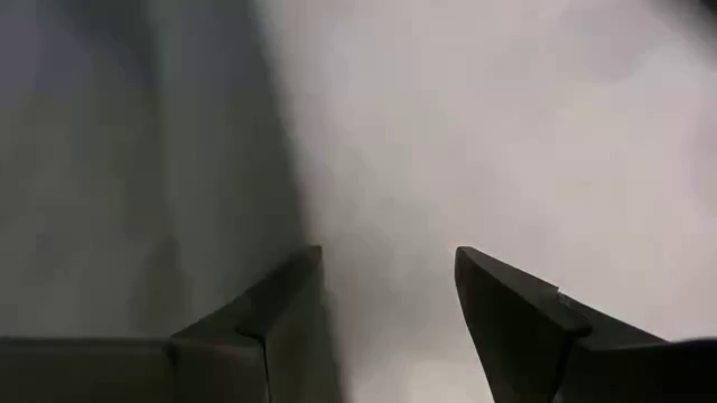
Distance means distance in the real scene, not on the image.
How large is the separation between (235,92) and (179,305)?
0.09m

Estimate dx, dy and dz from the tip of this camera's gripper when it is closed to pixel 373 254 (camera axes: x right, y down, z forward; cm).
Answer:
(-0.5, 0.2, 4.3)

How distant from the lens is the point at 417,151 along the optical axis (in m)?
0.16

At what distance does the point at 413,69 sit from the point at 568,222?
9.9 cm

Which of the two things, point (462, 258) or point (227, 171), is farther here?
point (227, 171)

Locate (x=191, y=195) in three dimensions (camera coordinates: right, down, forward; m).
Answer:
(-0.072, -0.004, 0.152)

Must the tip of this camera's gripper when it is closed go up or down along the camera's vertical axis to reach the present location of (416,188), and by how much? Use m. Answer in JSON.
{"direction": "up", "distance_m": 0.026}

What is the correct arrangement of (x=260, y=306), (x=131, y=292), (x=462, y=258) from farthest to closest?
(x=131, y=292)
(x=462, y=258)
(x=260, y=306)

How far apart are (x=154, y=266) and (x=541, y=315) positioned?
14.2 centimetres

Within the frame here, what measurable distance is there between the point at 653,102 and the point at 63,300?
27.6cm

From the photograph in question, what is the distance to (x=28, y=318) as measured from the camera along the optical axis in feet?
0.46

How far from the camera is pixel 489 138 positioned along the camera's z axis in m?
0.17

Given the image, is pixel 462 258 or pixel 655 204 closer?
pixel 462 258

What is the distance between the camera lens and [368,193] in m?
0.16

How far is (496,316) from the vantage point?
0.270 feet

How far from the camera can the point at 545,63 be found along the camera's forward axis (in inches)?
6.89

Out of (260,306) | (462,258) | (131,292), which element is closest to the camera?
(260,306)

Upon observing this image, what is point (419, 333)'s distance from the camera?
14.8 cm

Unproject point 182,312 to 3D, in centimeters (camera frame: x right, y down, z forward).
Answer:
(-7.1, 4.3, 14.3)

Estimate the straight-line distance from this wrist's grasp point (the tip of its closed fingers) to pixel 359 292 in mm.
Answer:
44

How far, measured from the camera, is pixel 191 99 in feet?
0.52

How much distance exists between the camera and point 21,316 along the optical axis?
0.14 m

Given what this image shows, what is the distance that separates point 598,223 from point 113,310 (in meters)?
0.21

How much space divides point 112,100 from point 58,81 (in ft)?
0.08

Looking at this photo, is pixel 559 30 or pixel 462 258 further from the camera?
pixel 559 30

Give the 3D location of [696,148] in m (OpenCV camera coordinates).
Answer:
(0.160, -0.027, 0.172)

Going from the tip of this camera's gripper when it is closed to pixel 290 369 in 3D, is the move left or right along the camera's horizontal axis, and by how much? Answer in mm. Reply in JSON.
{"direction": "left", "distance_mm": 24}
